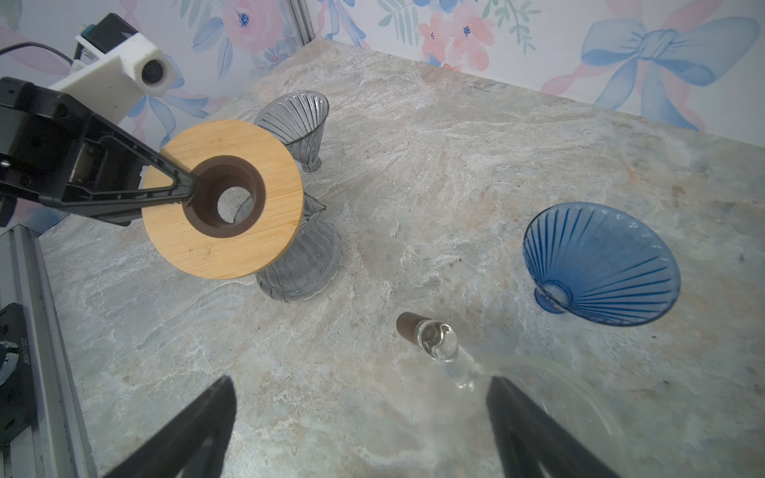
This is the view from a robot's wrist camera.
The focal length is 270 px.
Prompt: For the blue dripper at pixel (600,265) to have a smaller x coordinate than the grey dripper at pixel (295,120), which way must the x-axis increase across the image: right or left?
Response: left

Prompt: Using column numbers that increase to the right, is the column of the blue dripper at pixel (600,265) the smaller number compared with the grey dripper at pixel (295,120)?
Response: no

